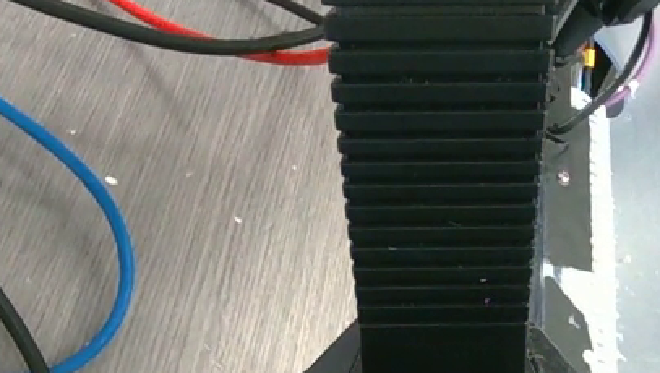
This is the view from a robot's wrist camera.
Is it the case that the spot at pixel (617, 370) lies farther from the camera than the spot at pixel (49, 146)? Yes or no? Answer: yes
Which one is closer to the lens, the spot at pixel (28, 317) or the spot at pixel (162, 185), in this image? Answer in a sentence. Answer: That would be the spot at pixel (28, 317).
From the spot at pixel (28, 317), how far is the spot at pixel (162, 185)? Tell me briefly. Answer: Close to 0.088 meters.
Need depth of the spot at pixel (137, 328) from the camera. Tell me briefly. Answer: About 0.329 meters.
